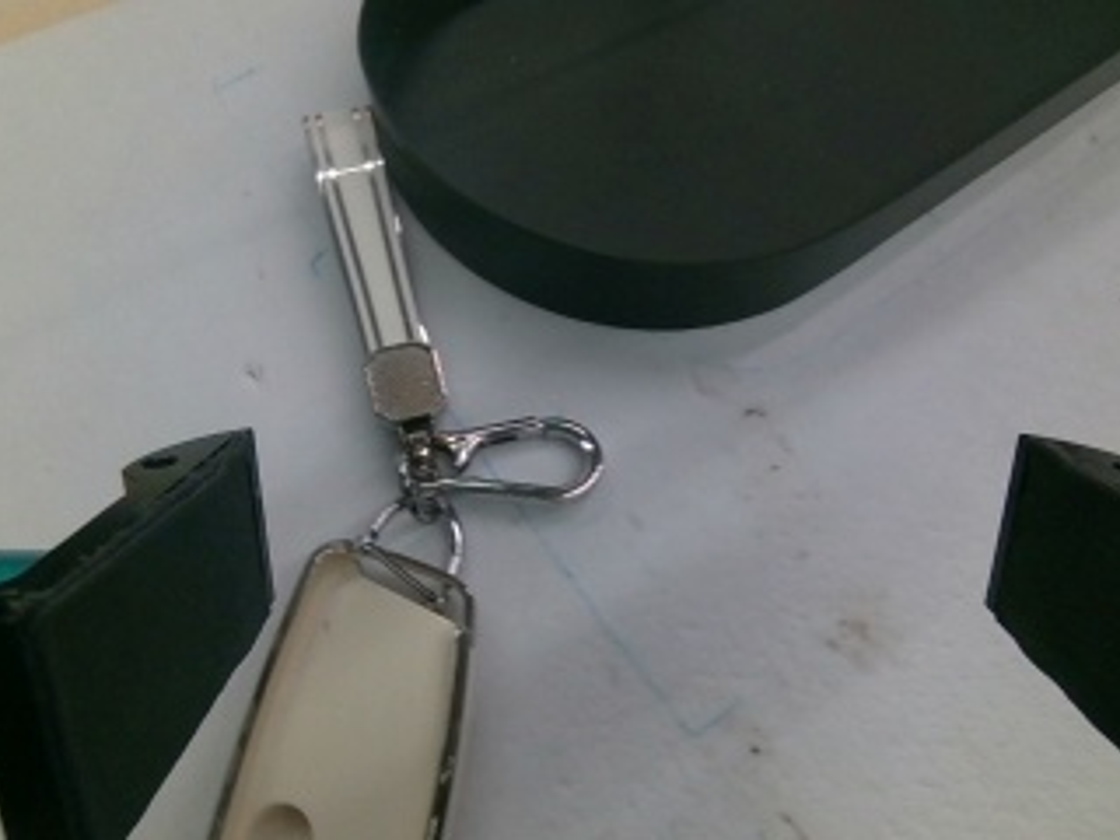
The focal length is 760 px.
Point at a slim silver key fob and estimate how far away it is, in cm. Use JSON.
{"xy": [344, 775], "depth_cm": 13.6}
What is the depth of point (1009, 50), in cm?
23.9
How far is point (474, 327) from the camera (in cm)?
19.0
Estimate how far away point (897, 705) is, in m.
0.160
